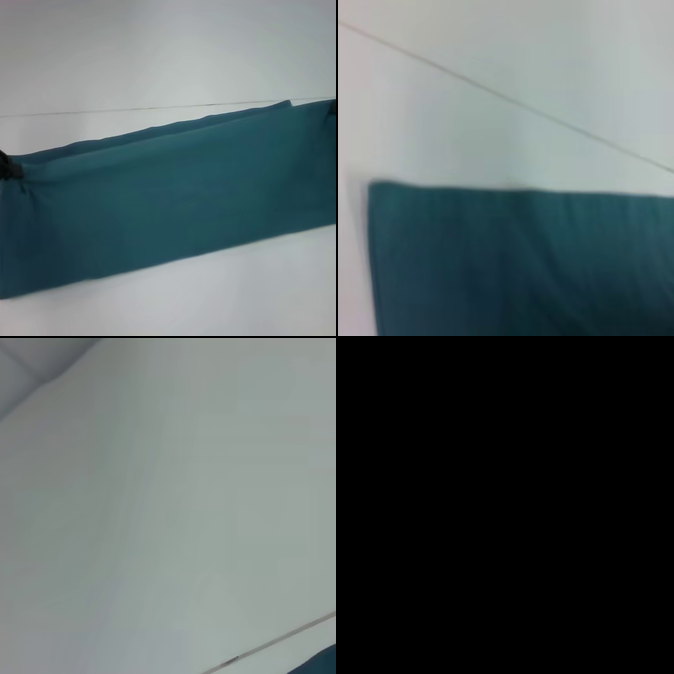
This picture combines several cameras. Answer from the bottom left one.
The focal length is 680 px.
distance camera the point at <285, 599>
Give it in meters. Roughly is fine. ~0.42 meters
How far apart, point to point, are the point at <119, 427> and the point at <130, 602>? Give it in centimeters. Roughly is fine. ~26 centimeters
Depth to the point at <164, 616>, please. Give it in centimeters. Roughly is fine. ~49 centimeters
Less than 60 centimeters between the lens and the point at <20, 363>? no
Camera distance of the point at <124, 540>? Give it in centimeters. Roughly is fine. ~60 centimeters
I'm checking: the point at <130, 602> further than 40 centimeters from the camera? yes
